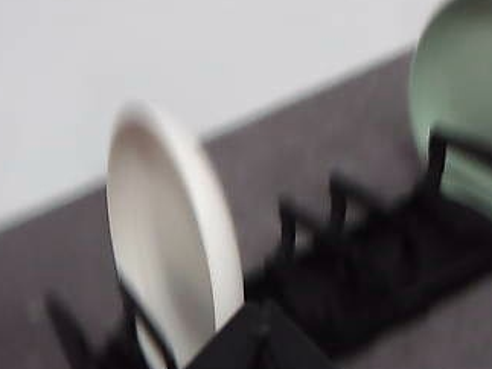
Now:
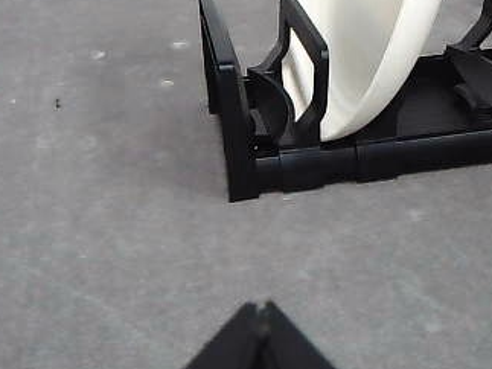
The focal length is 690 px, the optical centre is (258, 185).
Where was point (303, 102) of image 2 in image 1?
[164, 363]
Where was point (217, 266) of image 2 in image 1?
out of view
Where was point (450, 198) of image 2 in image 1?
out of view
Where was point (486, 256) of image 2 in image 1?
out of view
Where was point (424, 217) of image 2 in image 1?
out of view
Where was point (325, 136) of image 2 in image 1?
out of view
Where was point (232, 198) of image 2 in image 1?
out of view
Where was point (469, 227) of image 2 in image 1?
out of view
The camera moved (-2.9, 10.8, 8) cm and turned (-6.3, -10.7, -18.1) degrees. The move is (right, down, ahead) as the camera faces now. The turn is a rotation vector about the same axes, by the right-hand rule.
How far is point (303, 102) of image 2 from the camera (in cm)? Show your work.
Match in image 1: (164, 363)
Lens distortion: small
Corrected for the turn = (164, 363) rotated by (6.3, 10.7, 18.1) degrees = (255, 267)
Disparity in y = 267 - 102 = 165 px
Pixels from centre = 267 - 185 = 82 px
Depth = (focal length * move down - pixels from centre * move ahead) / disparity = (690 * 10.8 - 82 * 8) / 165 = (7452 - 656) / 165 = 6796 / 165 = 41.2 cm
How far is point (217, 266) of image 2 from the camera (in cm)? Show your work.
Match in image 1: out of view, so can't triangulate
Depth by eye ~ 32.6 cm
